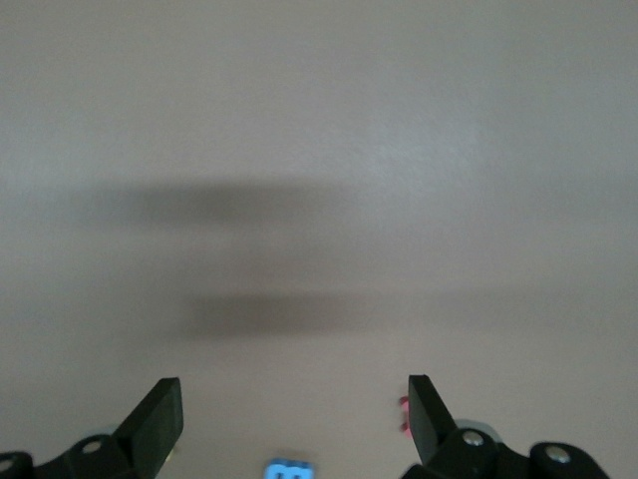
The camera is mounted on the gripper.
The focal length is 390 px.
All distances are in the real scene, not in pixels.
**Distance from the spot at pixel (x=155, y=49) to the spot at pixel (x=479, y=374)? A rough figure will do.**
about 34cm

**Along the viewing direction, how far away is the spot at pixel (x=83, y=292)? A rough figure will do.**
about 29cm

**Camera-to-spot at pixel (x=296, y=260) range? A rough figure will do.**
about 29cm

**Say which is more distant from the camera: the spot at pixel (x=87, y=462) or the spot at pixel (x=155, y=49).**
the spot at pixel (x=155, y=49)

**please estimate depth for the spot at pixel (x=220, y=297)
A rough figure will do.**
about 29cm

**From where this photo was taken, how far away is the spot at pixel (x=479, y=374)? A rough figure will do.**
about 31cm

